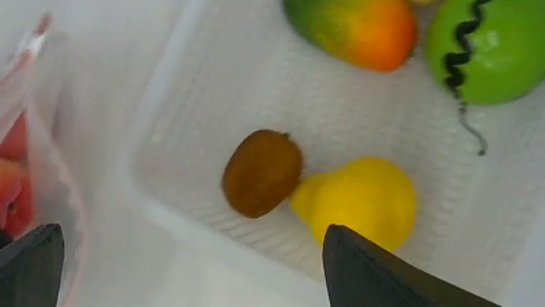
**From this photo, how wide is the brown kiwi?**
Around 0.067 meters across.

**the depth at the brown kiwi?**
About 0.396 meters from the camera.

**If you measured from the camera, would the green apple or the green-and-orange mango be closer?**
The closer one is the green apple.

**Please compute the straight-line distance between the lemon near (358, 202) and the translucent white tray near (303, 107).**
It comes to 0.124 meters.

